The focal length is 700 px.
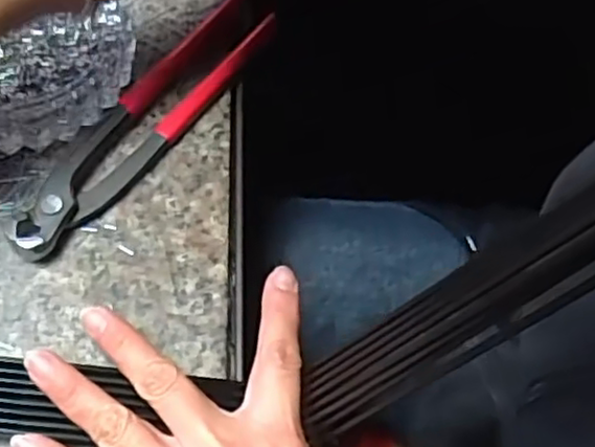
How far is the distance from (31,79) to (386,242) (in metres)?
0.25

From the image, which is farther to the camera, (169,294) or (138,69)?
(138,69)

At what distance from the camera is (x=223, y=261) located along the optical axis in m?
0.34

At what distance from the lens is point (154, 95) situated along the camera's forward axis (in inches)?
14.87

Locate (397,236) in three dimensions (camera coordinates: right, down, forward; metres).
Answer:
(0.064, 0.009, 0.495)

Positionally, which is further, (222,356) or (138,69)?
(138,69)

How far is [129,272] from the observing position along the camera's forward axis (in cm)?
32.9

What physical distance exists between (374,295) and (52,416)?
0.827 feet

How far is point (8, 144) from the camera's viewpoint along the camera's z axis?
1.119 ft

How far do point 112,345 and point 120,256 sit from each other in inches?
2.28

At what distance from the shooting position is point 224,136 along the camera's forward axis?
1.245 feet

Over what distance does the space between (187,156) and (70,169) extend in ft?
0.21

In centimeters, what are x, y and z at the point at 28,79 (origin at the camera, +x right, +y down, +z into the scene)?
(-14.6, -7.9, 36.6)

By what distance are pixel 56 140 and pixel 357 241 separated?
8.64 inches

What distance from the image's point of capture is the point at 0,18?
0.874 ft

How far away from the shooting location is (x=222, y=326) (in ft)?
1.06

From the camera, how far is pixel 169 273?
0.33m

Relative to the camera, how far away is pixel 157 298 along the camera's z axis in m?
0.32

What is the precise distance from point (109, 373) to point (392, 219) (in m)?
0.27

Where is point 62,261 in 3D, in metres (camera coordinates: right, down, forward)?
(-0.114, 0.018, 0.326)
